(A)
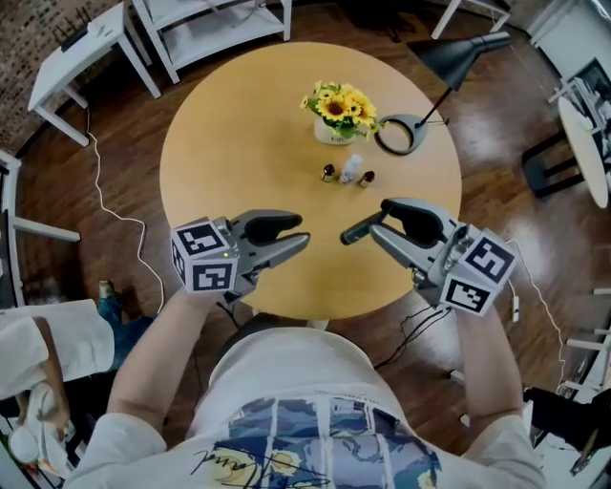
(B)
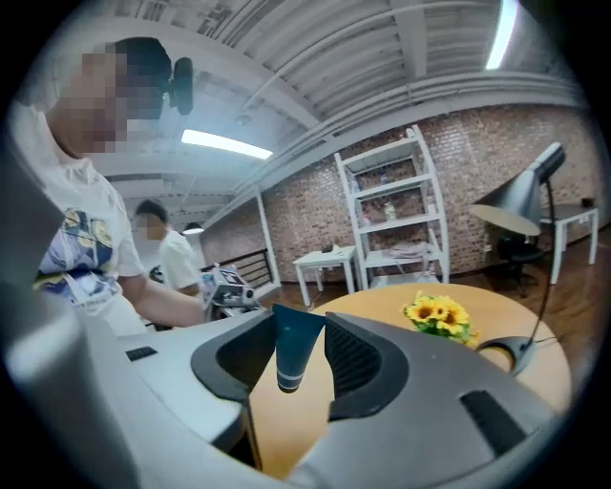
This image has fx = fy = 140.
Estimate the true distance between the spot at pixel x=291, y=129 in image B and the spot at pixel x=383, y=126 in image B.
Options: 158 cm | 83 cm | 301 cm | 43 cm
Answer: 158 cm
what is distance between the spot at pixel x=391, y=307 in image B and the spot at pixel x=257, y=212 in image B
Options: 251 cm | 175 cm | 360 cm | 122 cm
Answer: 360 cm
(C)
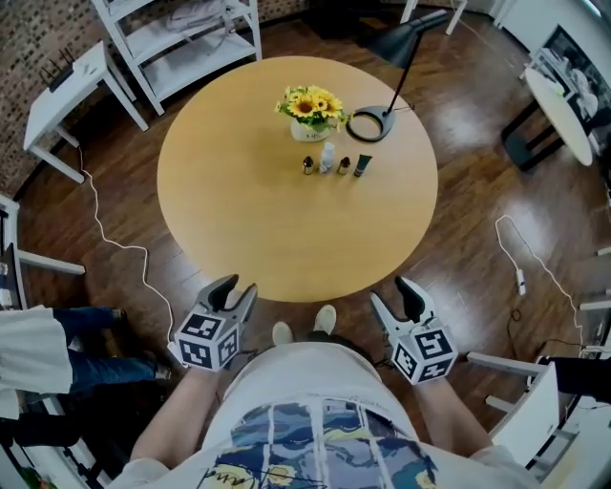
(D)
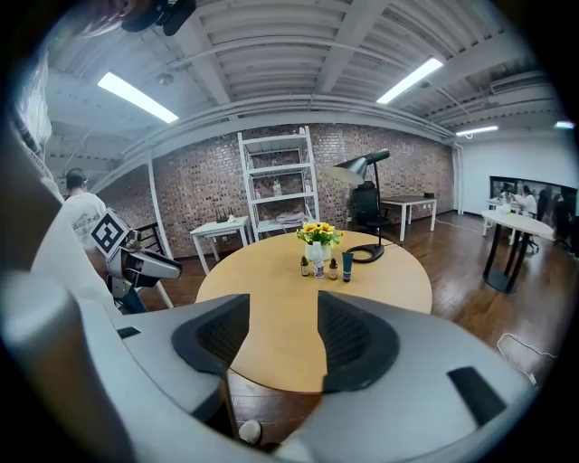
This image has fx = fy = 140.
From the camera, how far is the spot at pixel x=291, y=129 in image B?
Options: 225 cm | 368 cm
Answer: 225 cm
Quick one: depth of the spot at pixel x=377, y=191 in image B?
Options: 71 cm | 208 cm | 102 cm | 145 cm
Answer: 145 cm
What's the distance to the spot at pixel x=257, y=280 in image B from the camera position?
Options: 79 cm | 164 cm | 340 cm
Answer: 340 cm
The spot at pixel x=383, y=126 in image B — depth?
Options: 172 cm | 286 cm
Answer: 172 cm
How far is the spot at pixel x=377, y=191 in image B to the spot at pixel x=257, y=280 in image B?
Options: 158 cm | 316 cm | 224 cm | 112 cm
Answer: 316 cm
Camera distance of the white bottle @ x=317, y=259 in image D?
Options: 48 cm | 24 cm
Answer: 48 cm
